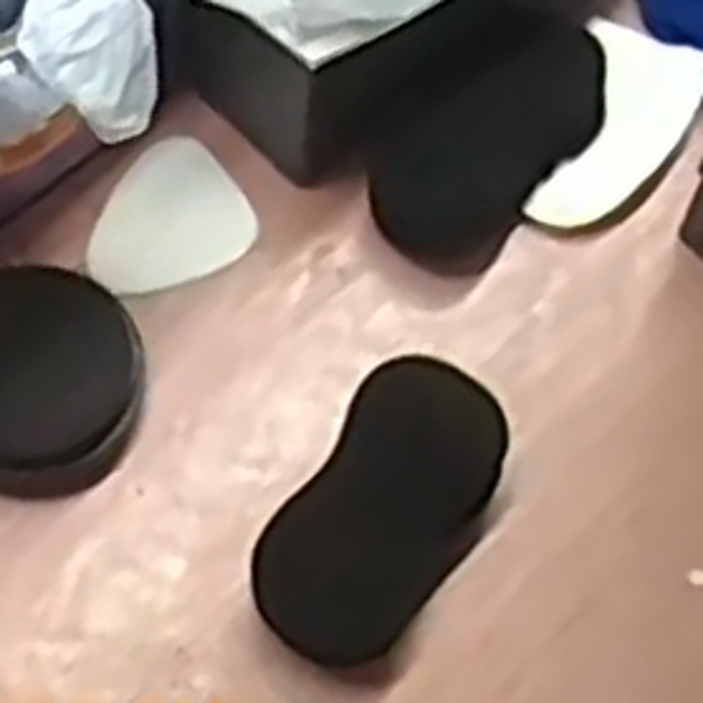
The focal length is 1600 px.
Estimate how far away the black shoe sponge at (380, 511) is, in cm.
64.0
